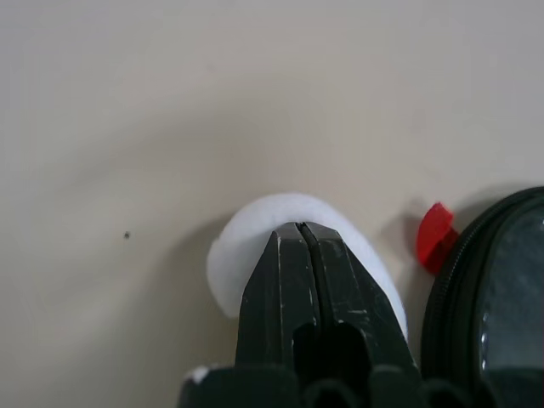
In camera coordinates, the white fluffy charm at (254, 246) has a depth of 9.6 centimetres.
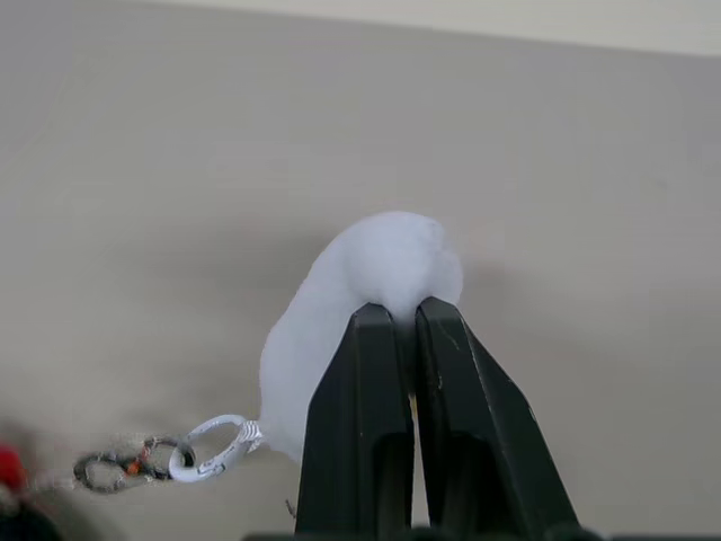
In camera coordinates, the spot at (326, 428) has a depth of 6.5 centimetres.
